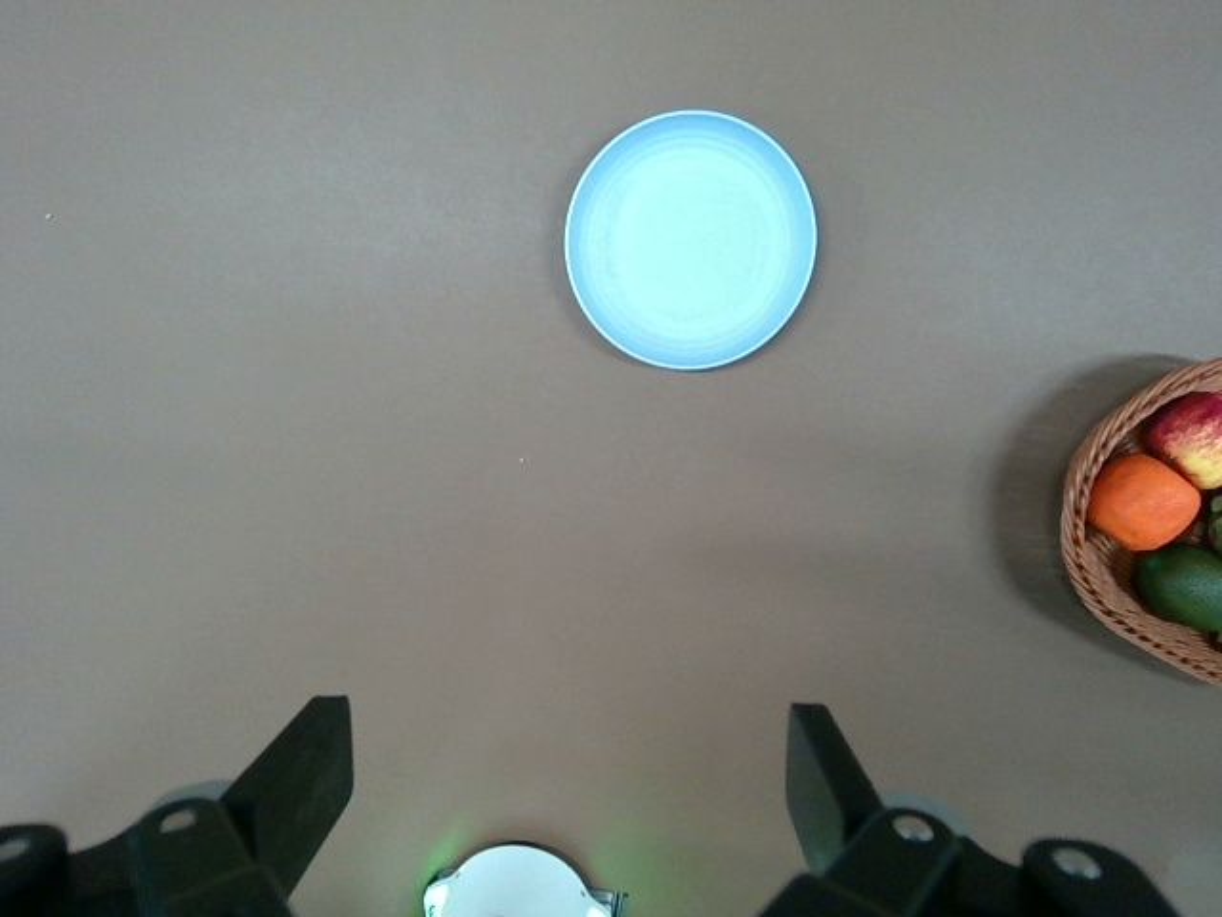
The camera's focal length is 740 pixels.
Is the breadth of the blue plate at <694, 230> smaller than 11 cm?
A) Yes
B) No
B)
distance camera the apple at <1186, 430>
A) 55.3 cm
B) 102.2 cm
A)
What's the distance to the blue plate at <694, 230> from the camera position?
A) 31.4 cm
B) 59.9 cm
B)
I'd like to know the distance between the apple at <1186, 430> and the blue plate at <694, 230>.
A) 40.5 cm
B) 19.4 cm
A)
